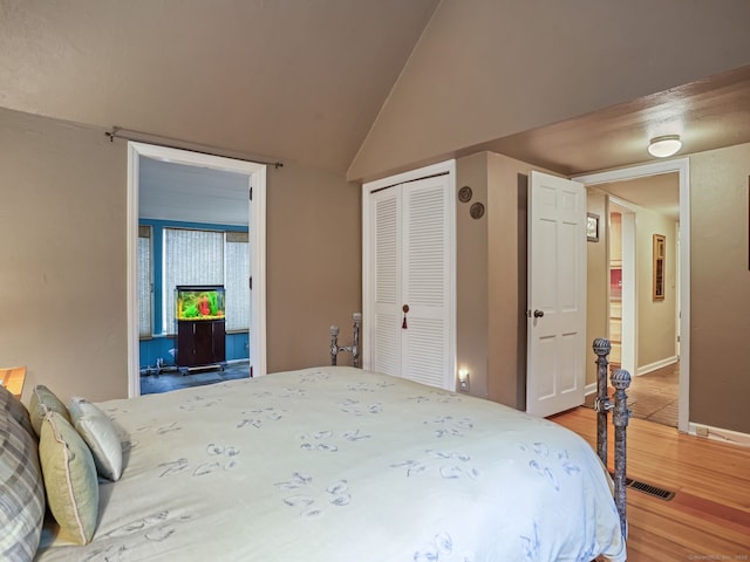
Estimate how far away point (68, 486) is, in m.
0.930
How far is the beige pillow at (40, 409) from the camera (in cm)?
128.8
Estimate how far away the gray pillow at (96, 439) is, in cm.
115.2
